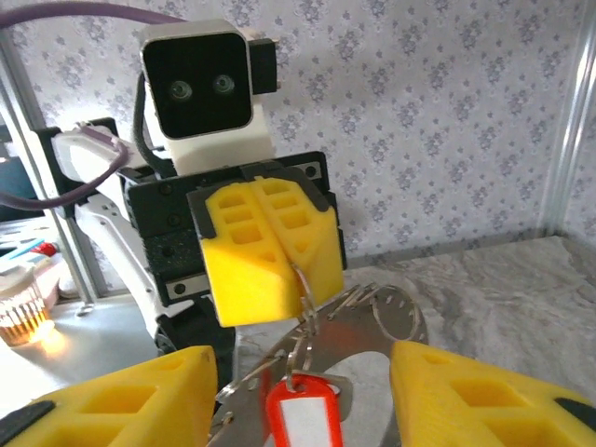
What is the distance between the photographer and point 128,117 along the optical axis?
63.1 centimetres

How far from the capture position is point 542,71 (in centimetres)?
70.3

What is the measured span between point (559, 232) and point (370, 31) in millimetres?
632

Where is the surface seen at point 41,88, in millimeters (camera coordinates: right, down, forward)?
(-425, -223, 593)

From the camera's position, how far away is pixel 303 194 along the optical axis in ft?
0.481

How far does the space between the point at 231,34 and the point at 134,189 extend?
77mm

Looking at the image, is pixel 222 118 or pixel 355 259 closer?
pixel 222 118

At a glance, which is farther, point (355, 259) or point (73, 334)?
point (355, 259)

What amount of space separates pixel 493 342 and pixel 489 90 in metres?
0.474

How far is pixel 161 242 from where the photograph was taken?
0.172m

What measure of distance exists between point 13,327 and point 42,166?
34.3 cm

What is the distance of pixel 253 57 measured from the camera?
160 millimetres

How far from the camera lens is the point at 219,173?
0.172 meters

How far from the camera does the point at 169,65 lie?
140 millimetres

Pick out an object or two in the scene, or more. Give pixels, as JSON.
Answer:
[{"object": "thin silvery keyring", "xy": [303, 279]}]

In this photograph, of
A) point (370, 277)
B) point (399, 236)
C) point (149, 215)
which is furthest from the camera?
point (399, 236)

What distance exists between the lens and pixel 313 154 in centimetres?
19.9

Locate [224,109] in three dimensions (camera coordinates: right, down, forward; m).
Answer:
(-0.033, -0.050, 0.159)
